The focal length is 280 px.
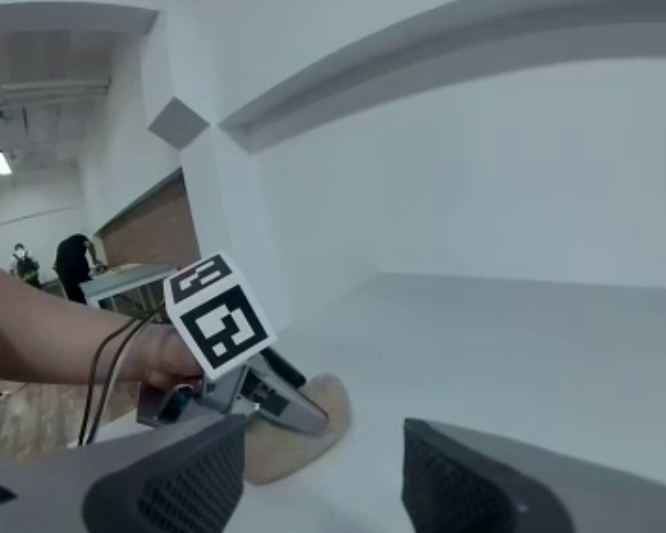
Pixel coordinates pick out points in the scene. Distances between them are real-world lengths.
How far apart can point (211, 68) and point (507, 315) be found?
1.474 metres

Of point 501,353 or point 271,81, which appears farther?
point 271,81

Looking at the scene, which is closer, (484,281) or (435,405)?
(435,405)

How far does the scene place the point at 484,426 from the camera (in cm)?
30.3

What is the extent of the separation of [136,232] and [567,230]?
12.009 ft

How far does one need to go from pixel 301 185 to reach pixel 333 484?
1.094 meters

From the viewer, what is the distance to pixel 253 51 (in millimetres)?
930

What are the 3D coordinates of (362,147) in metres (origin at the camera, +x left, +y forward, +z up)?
(-0.104, 0.959, 0.416)

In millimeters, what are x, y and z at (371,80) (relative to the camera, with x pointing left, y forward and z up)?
(-133, 857, 621)

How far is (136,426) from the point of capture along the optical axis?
14.48 inches

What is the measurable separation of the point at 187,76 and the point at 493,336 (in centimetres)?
146.8

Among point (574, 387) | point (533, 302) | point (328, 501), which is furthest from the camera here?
point (533, 302)

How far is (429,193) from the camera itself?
864mm

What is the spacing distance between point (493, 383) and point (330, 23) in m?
1.006

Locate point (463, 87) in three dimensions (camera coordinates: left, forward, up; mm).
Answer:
(-373, 702, 508)

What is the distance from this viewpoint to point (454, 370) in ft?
1.411

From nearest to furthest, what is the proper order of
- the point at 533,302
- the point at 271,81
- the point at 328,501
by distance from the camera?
1. the point at 328,501
2. the point at 533,302
3. the point at 271,81

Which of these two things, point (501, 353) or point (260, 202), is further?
point (260, 202)

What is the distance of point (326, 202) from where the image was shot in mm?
1125

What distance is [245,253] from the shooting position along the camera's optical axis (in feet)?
4.356

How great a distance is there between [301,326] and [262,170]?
0.897 meters

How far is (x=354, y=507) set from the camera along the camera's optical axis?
23.1 cm

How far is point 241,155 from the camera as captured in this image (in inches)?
50.16
